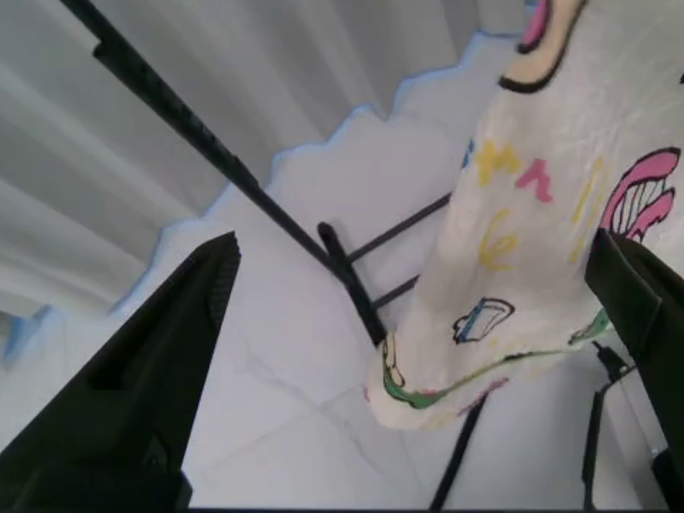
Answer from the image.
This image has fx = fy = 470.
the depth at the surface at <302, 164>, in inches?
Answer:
51.0 inches.
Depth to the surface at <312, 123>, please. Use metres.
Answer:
1.318 metres.
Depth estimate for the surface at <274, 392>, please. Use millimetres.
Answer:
1066 millimetres.
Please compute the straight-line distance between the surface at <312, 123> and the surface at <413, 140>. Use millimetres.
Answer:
303 millimetres.
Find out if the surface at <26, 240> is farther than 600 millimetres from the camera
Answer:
Yes.
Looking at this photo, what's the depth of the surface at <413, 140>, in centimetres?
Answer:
120.0 centimetres.
